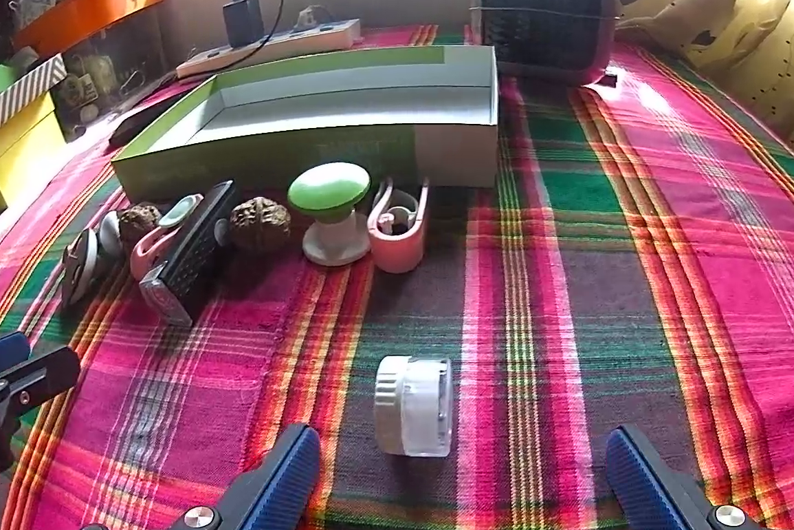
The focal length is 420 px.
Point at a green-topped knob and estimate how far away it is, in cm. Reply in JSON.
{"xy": [326, 192], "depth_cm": 15.1}
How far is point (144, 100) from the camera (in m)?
0.407
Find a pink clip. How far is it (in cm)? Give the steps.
Position in the image: (395, 223)
Edges: (367, 223), (425, 227)
Size in pixels = sqrt((425 - 367)**2 + (227 - 223)**2) = 58 px
Actual size ~ 2.3 cm
Depth = focal length * actual size / size in pixels = 420 * 2.3 / 58 = 16.7 cm
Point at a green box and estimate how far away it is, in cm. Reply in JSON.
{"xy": [250, 118], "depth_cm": 27.9}
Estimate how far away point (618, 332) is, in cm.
14.6
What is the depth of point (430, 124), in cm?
17.5
